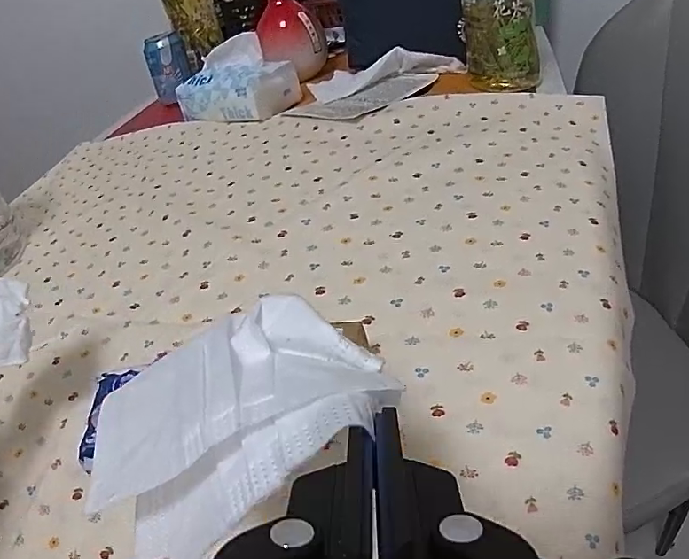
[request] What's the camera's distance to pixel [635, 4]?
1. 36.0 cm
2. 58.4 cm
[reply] 2.
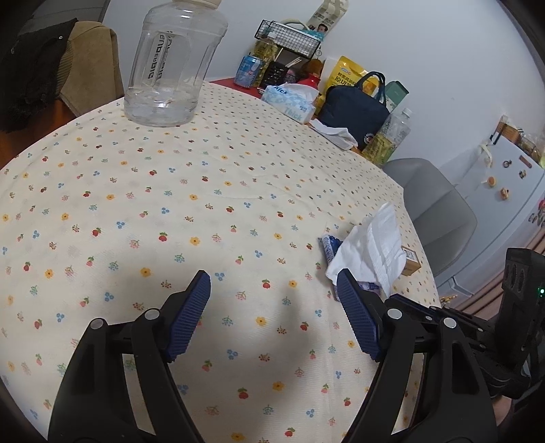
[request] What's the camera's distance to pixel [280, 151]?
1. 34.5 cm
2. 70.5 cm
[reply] 1.
